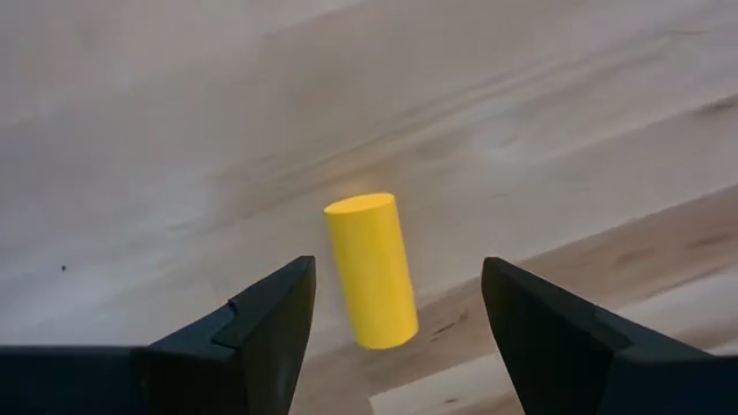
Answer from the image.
Prompt: distance the spot at (482,247) and the yellow cylinder block at (371,271)
(in cm) Just the number.
Response: 6.1

Prompt: Checking: how far is the spot at (510,97) from the spot at (353,47) in cm? Just the number.
Response: 7.2

Prompt: What's the straight distance from the spot at (626,90) over to the spot at (249,294) in cm? Just the number.
Response: 18.4

Prompt: How far off is the yellow cylinder block at (371,271) from whoever took this picture in cm? Just the number.
Response: 15.0

Prompt: Please determine how far apart the spot at (175,233) and the spot at (444,210) are. (in cm) Just the number.
Response: 12.1

Prompt: What's the camera depth reading for the spot at (482,247) in cm? Just the number.
Response: 17.9

